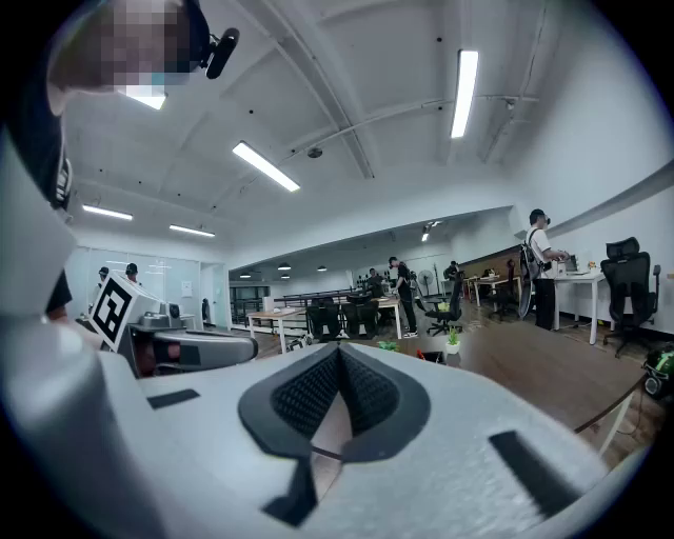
Find the distance between point 297,227 and the camera.
Around 397 centimeters.

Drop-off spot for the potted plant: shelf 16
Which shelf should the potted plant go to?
Shelf 16

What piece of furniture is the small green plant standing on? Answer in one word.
Table

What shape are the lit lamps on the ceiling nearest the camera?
Long, thin rectangles

what depth is the spot at 431,357 at
Around 45 centimeters.

Hey, which is nearer the camera, point 405,218 or point 219,227?
Point 405,218.

For point 291,347 and point 349,235, which is farther from the camera?
Point 349,235.

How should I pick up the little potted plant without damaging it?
Gently, by its pot

